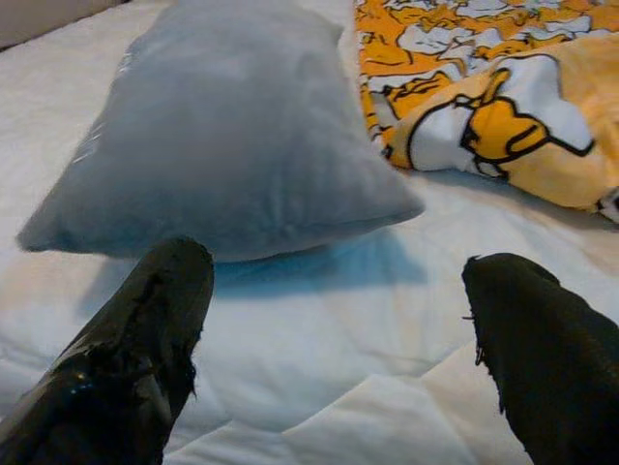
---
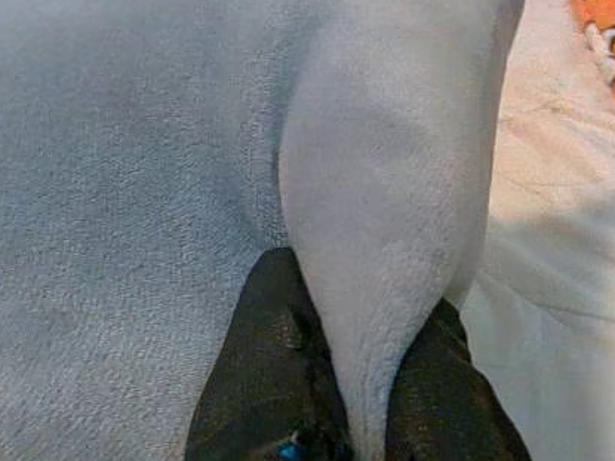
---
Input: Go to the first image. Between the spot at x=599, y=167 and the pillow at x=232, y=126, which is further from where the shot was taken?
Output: spot at x=599, y=167
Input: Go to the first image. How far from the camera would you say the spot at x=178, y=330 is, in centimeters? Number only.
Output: 8
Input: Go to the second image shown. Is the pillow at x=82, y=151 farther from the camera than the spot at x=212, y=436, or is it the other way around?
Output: pillow at x=82, y=151
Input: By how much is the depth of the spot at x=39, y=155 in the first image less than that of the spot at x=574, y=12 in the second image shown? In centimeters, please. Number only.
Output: 16
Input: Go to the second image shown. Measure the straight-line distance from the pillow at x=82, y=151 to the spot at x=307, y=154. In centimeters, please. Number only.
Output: 4
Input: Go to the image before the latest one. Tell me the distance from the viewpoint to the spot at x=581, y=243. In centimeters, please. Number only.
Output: 33
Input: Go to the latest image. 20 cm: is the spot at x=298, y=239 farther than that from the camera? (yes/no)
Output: No
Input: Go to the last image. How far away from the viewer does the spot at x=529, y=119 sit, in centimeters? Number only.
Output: 48
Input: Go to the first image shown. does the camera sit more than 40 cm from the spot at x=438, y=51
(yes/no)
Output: Yes
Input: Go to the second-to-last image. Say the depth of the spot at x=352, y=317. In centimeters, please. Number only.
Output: 30
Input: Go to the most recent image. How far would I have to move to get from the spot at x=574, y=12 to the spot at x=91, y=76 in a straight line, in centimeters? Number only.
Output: 63
